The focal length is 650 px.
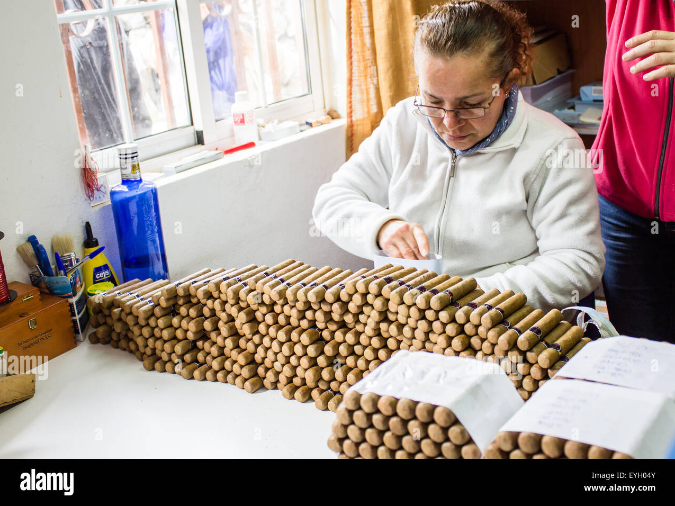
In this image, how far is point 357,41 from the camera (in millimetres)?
2529

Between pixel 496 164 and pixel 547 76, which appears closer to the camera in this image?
pixel 496 164

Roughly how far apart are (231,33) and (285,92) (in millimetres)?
371

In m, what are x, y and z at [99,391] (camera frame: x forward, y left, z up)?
(1.45, 0.53, -0.31)

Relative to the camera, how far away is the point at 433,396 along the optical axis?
0.94 metres

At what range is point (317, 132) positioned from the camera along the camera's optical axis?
253 centimetres

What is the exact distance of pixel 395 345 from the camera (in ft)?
4.24

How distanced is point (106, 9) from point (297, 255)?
109 centimetres

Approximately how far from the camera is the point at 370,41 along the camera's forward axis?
8.29 feet

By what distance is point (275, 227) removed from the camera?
2.39 m

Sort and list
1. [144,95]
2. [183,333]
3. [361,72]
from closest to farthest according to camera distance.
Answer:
1. [183,333]
2. [144,95]
3. [361,72]

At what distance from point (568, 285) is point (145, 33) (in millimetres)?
1516

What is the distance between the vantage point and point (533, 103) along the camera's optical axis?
2654 millimetres

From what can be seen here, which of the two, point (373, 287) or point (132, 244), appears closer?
point (373, 287)

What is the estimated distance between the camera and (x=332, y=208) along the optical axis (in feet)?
5.88

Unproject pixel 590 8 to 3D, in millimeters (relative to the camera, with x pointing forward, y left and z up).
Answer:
(2802, -1090, 1052)

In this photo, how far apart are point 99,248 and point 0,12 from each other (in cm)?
61

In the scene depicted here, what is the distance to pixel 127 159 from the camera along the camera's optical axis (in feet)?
5.57

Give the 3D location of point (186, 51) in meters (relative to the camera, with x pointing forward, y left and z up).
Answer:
(2.18, 0.51, 0.68)

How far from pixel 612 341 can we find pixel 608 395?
20 centimetres

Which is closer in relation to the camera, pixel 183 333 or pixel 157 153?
pixel 183 333

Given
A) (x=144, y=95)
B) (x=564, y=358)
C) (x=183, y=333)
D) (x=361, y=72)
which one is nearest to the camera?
(x=564, y=358)

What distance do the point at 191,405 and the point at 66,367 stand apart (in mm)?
383
